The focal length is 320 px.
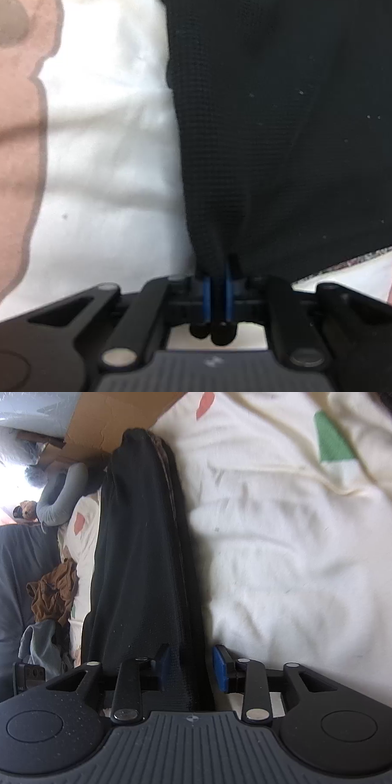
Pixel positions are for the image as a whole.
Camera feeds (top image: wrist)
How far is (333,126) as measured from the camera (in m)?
0.206

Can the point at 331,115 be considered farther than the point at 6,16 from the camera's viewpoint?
Yes

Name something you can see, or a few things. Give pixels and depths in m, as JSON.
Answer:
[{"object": "white bedspread", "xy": [105, 125], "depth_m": 0.131}, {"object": "black garment", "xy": [294, 91], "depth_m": 0.181}]

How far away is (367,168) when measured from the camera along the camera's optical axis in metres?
0.231

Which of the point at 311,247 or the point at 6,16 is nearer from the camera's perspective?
the point at 6,16

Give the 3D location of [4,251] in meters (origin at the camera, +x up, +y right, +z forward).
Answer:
(-0.023, -0.078, 0.110)

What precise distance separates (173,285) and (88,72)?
95mm

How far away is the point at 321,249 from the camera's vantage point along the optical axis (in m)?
0.197

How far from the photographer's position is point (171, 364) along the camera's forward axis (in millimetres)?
56

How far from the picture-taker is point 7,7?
4.09 inches

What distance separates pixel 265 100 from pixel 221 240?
0.084 meters

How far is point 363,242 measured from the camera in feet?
0.739

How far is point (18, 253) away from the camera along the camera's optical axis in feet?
0.374

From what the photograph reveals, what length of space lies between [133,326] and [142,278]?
0.248 feet

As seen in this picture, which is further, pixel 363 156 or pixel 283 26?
pixel 363 156

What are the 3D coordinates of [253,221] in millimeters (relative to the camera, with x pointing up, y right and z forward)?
(-14, 31, 168)

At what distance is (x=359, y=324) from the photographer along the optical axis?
0.064m

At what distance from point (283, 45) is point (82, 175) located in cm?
14.3
